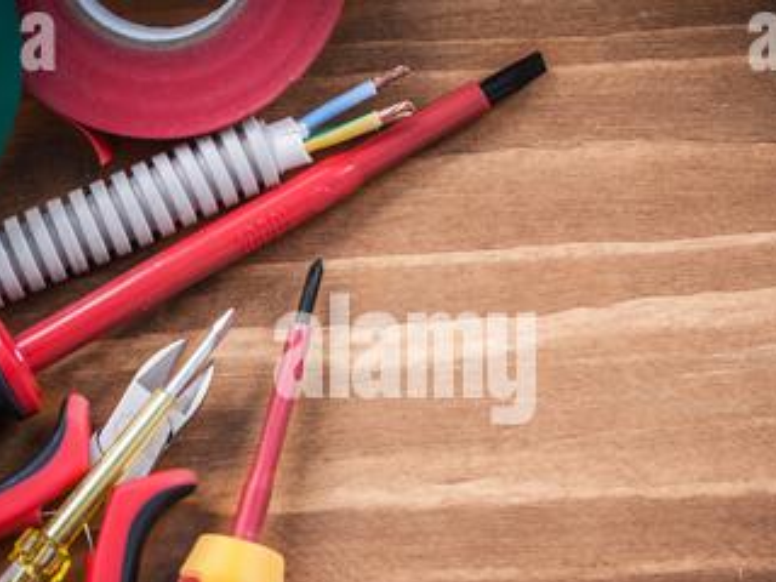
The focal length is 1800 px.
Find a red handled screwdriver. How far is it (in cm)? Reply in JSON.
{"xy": [234, 580], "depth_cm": 39.0}
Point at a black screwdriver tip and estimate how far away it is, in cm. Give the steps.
Location: (512, 78)
Edge pixels: (486, 95), (544, 59)
Span in the image = sqrt((544 - 486)^2 + (95 - 59)^2) = 68 px
Physical span ≈ 1.6 cm
Depth = focal length * physical span / span in the image = 1800 * 1.6 / 68 = 42.4 cm
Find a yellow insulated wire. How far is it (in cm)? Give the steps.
Location: (360, 127)
Edge pixels: (306, 149), (415, 107)
Span in the image = sqrt((415 - 306)^2 + (149 - 107)^2) = 117 px
Physical span ≈ 2.7 cm
Depth = focal length * physical span / span in the image = 1800 * 2.7 / 117 = 41.5 cm
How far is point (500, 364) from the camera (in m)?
0.424
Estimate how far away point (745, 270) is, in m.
0.428
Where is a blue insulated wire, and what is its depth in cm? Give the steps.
Location: (338, 105)
Edge pixels: (304, 127), (374, 83)
Span in the image = sqrt((374 - 304)^2 + (127 - 83)^2) = 83 px
Physical span ≈ 2.0 cm
Depth = focal length * physical span / span in the image = 1800 * 2.0 / 83 = 43.4 cm
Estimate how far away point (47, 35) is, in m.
0.412
